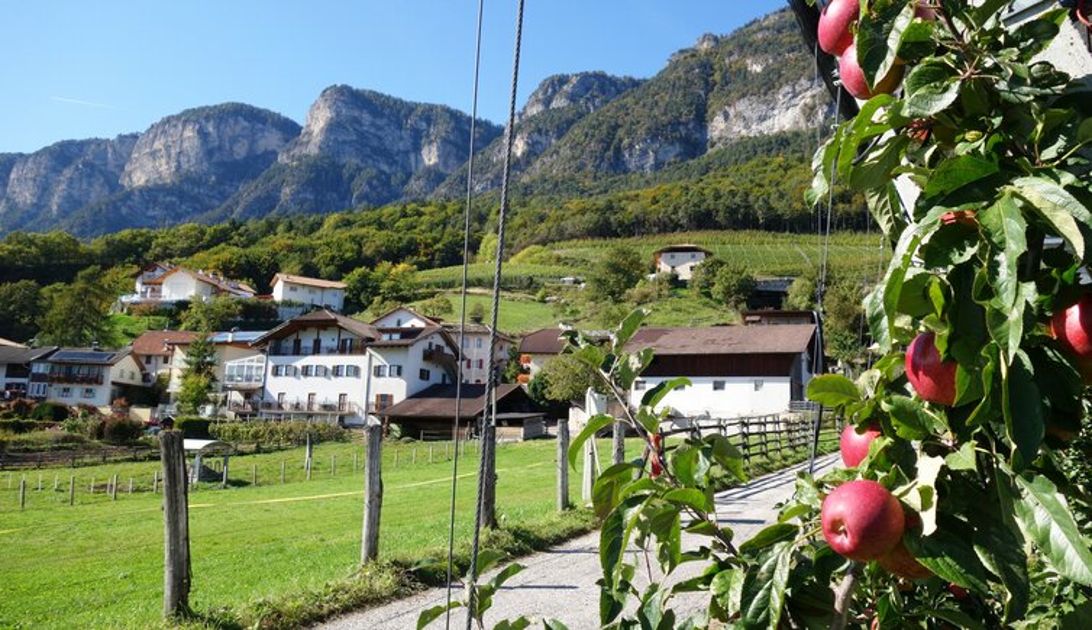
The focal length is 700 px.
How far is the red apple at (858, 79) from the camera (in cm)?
103.9
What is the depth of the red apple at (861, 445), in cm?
103.2
